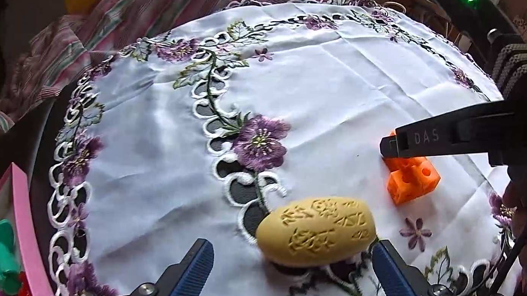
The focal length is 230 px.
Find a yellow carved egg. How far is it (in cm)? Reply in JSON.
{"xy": [309, 232], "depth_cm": 12.9}
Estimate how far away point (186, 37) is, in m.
0.290
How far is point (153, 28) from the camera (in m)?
0.386
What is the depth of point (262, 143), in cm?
19.6
